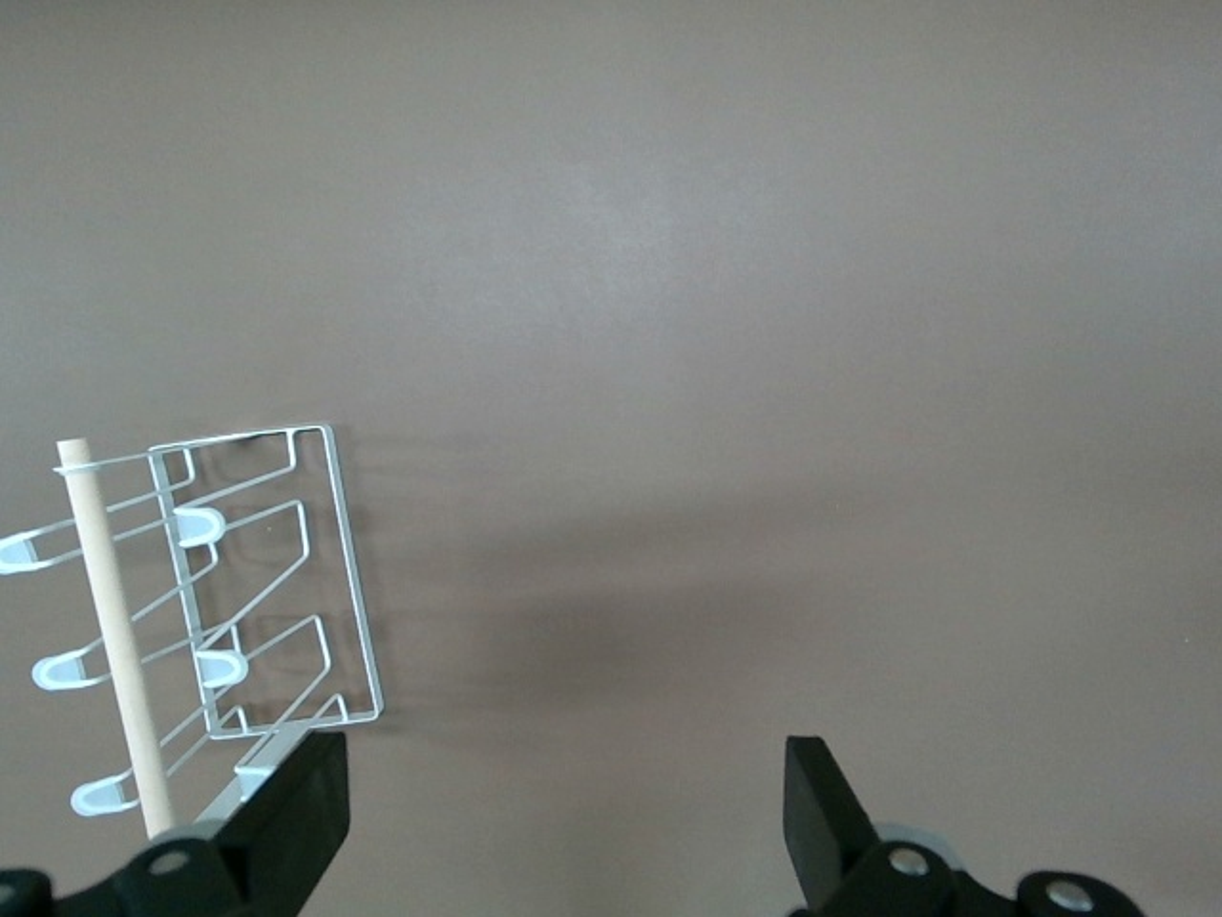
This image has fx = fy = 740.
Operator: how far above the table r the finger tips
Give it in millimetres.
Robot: 380 mm
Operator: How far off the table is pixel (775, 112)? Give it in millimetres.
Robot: 0 mm
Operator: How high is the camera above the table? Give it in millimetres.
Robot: 533 mm
